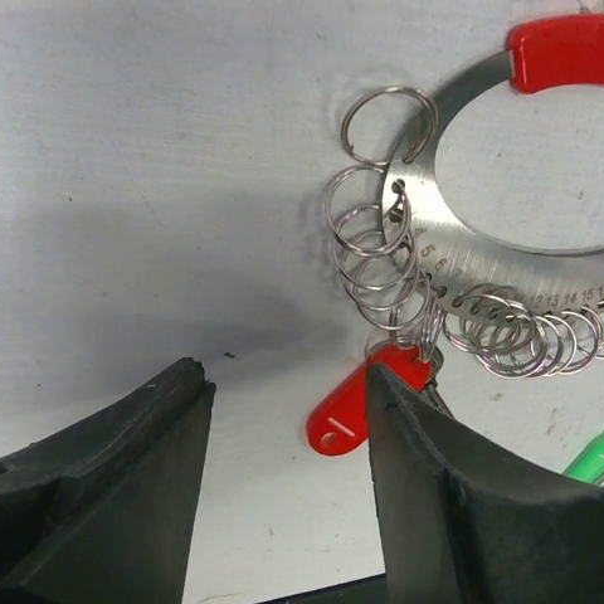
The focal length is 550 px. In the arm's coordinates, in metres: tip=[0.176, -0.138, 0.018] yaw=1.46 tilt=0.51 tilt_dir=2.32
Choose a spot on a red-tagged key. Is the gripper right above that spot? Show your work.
Red-tagged key: pixel (336, 427)
Going straight down, the gripper lands at: (270, 348)
Error right in the picture ≈ 0.021 m
Error up in the picture ≈ -0.034 m
Picture right, in the arm's axes = (cos(yaw), sin(yaw)) = (cos(1.46), sin(1.46)) = (0.111, 0.994)
Picture up, in the arm's axes = (-sin(yaw), cos(yaw)) = (-0.994, 0.111)
Move = error right · picture right + error up · picture up = 0.021 · (0.111, 0.994) + (-0.034) · (-0.994, 0.111) = (0.036, 0.017) m
New position = tip + move = (0.176, -0.138) + (0.036, 0.017) = (0.212, -0.121) m
Distance to move = √(0.036² + 0.017²) = 0.040 m
Lined up (within 0.02 m)? 0.040 ≥ 0.02, so no
